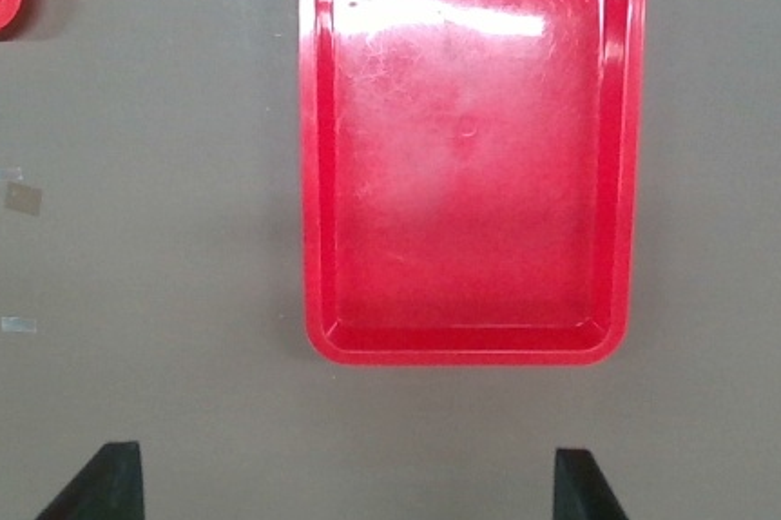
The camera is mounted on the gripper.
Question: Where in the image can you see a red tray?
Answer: (472,178)

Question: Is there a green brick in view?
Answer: nope

